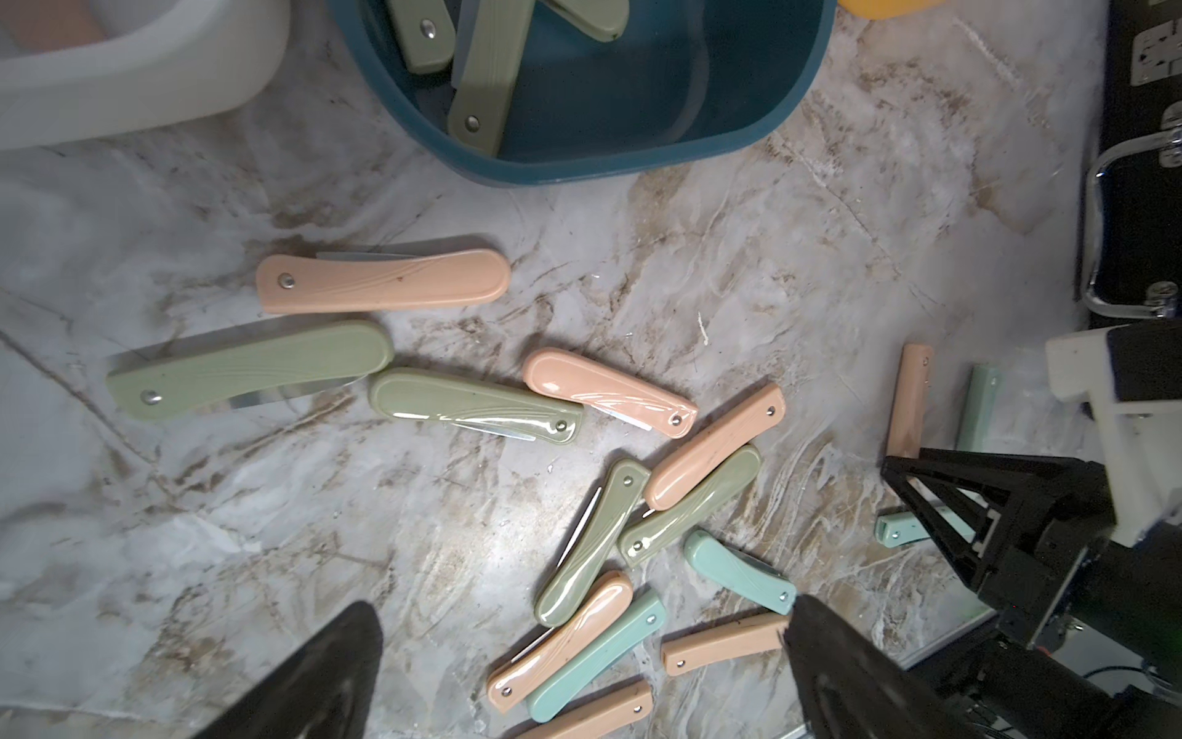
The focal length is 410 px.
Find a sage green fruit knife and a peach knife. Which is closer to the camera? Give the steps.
Sage green fruit knife: pixel (301, 363), depth ≈ 17.1 cm
Peach knife: pixel (564, 375), depth ≈ 20.1 cm
Depths: 17.1 < 20.1
Closer to the camera: sage green fruit knife
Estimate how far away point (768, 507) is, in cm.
26.7
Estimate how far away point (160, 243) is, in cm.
15.7
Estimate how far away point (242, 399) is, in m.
0.175
